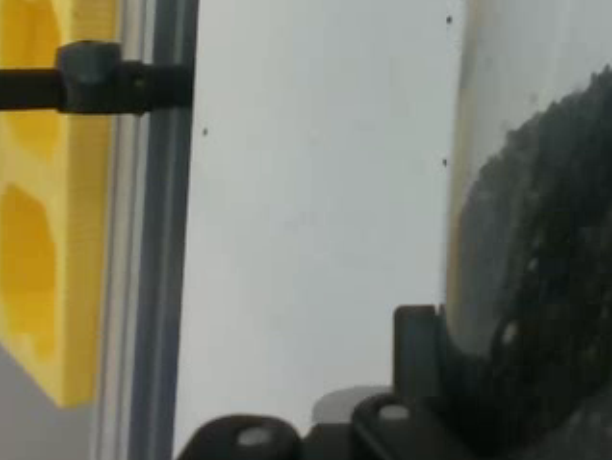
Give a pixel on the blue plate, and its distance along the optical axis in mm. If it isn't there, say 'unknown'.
unknown
Say the depth of the surface at (374, 241). (in mm)
466 mm
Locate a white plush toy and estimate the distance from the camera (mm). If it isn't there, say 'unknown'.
unknown
Point to the yellow block, then give the depth in mm. If it isn't there, say 'unknown'.
(47, 168), 805 mm
